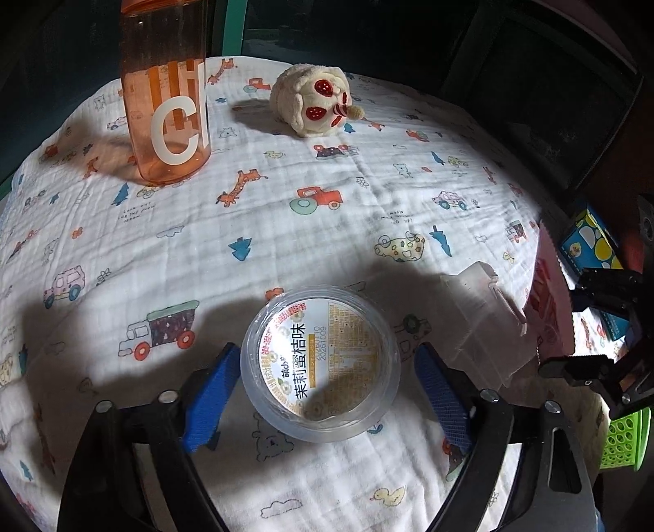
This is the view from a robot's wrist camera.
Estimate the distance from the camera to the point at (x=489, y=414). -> 6.0 cm
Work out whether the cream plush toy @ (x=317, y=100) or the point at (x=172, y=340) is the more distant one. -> the cream plush toy @ (x=317, y=100)
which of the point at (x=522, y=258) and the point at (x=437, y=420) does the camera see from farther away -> the point at (x=522, y=258)
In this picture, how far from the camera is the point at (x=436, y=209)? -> 22.6 cm
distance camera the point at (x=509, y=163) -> 40.6 cm
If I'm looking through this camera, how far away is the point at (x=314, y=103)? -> 20.5 cm
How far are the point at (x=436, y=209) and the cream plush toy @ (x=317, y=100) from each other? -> 16.0 cm
